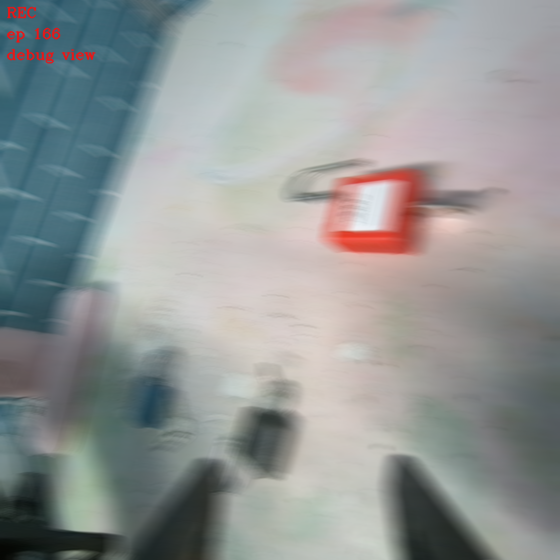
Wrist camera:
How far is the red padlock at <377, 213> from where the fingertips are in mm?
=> 126 mm
